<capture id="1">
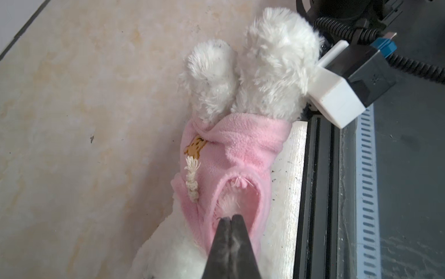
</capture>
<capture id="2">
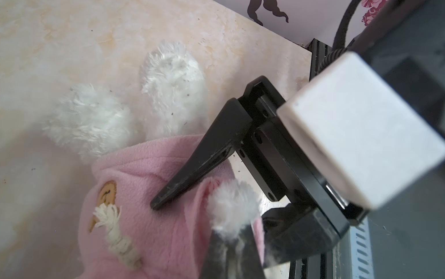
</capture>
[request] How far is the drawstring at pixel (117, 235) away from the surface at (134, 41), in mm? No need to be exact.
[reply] around 374 mm
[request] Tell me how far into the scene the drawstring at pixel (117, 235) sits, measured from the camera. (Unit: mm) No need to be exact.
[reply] around 128 mm
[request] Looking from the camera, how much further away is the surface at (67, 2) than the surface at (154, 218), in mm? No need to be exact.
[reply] around 262 mm
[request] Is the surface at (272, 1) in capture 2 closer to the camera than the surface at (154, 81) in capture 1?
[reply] no
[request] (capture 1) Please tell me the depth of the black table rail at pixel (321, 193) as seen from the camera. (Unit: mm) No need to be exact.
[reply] around 353 mm
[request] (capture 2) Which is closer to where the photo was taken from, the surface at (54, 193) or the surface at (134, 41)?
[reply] the surface at (54, 193)
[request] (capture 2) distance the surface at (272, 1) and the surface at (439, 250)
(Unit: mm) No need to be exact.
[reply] around 658 mm
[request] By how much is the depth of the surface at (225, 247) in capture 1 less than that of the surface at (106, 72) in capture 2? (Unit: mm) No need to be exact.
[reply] 262 mm
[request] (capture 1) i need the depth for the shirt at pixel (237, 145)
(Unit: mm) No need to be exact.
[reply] around 145 mm
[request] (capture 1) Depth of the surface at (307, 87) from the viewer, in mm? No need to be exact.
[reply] around 135 mm
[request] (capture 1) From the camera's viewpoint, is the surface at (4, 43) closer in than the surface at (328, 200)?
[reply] no
